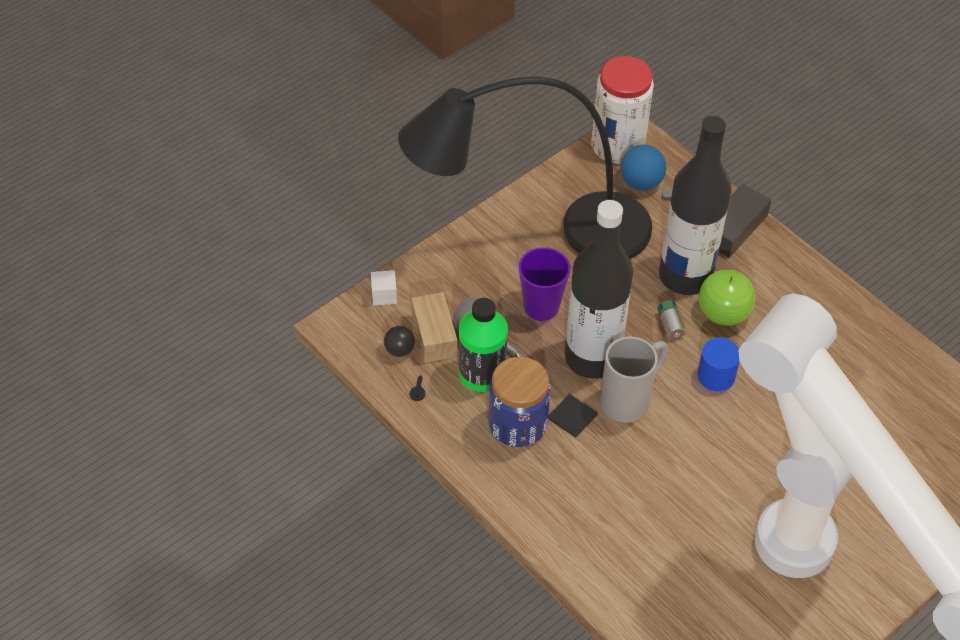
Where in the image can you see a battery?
[671,320]

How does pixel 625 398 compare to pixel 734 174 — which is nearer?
pixel 625 398

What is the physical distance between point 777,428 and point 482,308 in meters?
0.422

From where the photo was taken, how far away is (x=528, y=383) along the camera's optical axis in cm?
204.4

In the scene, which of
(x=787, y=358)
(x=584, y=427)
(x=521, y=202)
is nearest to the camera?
(x=787, y=358)

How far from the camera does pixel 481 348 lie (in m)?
2.083

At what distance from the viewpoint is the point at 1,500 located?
3.123 metres

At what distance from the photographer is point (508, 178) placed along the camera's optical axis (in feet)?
11.933

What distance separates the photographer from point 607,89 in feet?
7.549

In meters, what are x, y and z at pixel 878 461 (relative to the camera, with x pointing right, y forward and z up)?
(0.422, 1.725, -0.150)

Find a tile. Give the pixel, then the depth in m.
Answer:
(572, 415), 2.136 m

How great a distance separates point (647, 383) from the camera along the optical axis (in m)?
2.077

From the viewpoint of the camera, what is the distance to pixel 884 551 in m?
2.027

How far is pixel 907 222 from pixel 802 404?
1936mm

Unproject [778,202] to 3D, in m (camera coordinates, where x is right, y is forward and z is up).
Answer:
(0.660, 3.606, 0.260)

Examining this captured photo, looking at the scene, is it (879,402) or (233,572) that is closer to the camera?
(879,402)

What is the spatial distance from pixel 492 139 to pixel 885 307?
159.5 cm

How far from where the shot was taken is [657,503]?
2063 millimetres

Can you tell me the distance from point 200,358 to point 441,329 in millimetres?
1268
